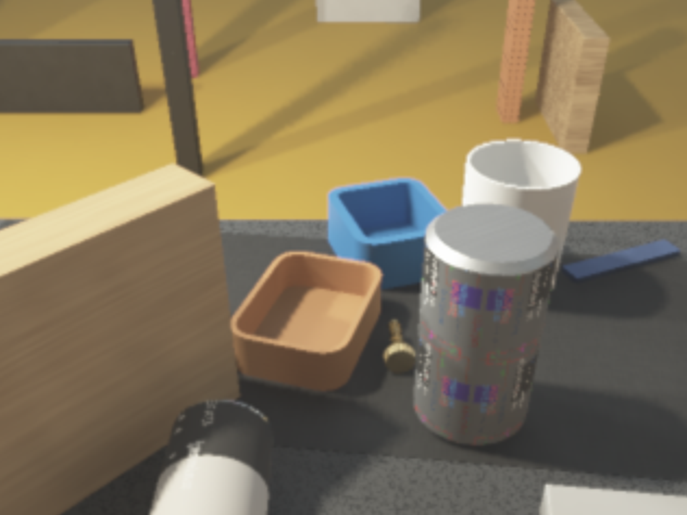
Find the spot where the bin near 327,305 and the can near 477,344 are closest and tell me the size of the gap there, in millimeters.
43
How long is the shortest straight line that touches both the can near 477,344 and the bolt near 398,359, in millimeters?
11
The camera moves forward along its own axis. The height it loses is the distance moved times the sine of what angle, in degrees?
32
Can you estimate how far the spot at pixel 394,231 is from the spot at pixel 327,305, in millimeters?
116
